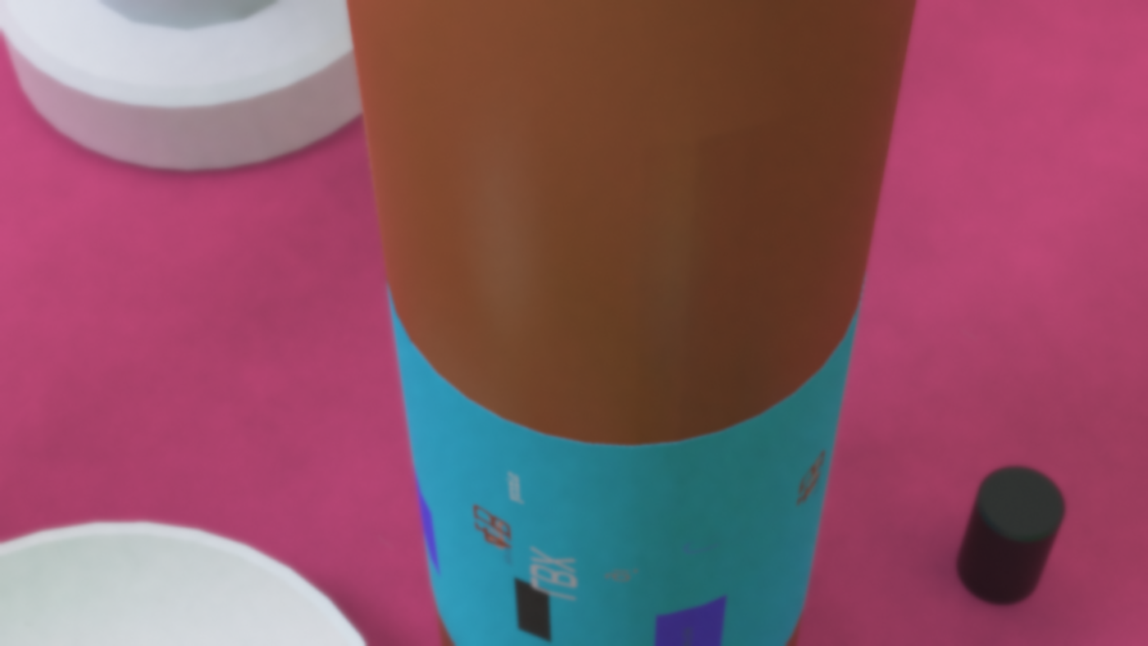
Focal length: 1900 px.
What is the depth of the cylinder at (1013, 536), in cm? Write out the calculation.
Actual span ≈ 2.0 cm
Opposite edges: (968, 521), (1051, 549)
Span in the image = √((1051 − 968)² + (549 − 521)²) = 88 px
Distance = focal length × actual span / span in the image = 1900 × 2.0 / 88 = 43.2 cm
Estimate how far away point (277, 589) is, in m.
0.45
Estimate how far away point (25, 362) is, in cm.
52.4
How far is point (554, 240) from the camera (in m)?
0.28
